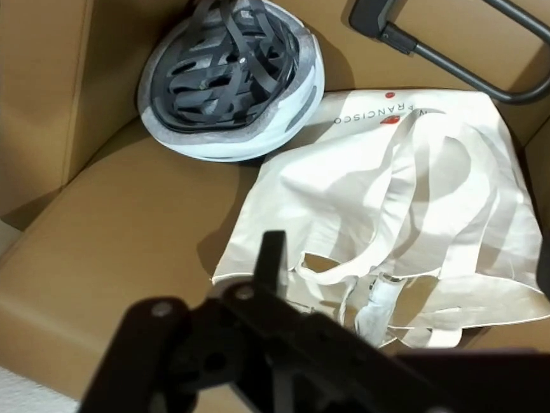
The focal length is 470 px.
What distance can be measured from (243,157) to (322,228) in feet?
0.603

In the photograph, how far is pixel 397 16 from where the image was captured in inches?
24.37

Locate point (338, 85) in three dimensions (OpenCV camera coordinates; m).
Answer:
(0.096, -0.182, 0.695)

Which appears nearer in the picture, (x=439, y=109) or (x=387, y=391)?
(x=387, y=391)

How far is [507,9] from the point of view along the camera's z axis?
0.574 meters

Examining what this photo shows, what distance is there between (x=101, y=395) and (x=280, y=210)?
0.464 meters

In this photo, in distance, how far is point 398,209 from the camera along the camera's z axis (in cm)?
49.3

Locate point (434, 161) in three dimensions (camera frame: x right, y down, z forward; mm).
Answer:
(209, -59, 592)

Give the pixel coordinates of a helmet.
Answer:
[231,77]

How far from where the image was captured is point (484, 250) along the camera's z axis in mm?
500

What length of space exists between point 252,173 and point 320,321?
0.600 metres

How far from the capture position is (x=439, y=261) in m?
0.475

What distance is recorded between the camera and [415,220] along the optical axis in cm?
53.3

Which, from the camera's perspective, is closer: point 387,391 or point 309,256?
point 387,391

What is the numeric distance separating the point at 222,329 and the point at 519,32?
63.8cm

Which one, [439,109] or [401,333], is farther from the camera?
[439,109]

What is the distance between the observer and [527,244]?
1.644 ft

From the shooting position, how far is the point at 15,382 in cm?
63.1
